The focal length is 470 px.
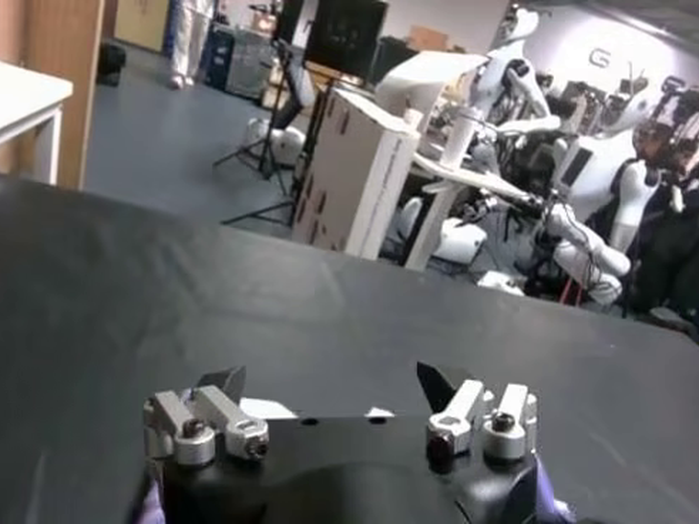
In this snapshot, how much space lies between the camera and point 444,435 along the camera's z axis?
15.1 centimetres

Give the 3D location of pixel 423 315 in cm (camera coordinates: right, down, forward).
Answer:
(8.8, 6.5, 57.6)

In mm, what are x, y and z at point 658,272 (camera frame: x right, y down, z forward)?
(1695, 59, 2688)

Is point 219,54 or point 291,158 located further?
point 219,54

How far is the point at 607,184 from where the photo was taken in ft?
6.475

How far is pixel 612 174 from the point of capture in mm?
1956

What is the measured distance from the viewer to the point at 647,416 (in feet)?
1.809

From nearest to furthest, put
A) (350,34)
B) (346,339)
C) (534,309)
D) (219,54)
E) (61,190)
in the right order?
(346,339), (61,190), (534,309), (350,34), (219,54)

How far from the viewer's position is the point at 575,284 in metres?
2.128

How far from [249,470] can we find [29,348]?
27.2 cm

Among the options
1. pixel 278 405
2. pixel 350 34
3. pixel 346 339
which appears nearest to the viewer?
pixel 278 405

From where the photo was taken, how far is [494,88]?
2.809 metres

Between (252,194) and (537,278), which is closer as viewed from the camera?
(537,278)

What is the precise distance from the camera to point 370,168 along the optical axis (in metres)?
1.345

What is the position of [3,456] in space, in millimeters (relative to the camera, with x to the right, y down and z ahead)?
(-197, 110, 249)

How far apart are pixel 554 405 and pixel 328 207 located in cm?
125.1

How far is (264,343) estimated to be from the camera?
0.421 meters

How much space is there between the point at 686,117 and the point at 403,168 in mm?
1964

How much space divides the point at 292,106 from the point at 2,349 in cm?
373.3

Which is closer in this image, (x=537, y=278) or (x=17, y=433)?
(x=17, y=433)

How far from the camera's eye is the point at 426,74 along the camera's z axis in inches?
101.81

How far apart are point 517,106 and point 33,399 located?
304.9 cm

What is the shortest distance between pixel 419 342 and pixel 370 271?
0.146m
